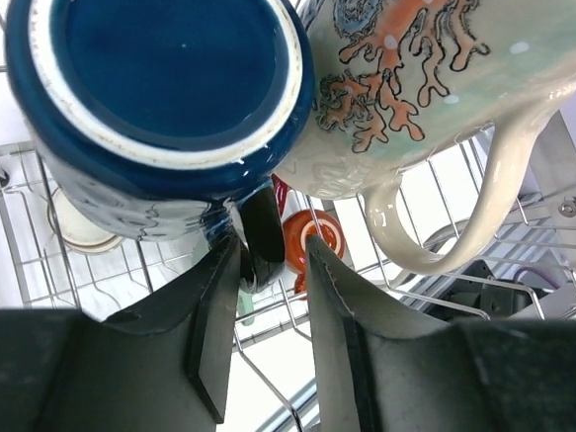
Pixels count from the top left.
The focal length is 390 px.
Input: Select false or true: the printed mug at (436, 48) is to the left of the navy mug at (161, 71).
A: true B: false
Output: B
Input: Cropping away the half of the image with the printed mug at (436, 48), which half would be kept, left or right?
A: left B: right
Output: A
